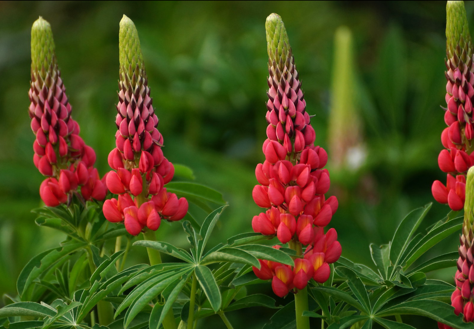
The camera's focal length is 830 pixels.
i wonder if the pale green unopened bud tip at (129,46) is wider than 0.009 metres
Yes
How long is the pale green unopened bud tip at (129,46) please in m?
About 0.052 metres
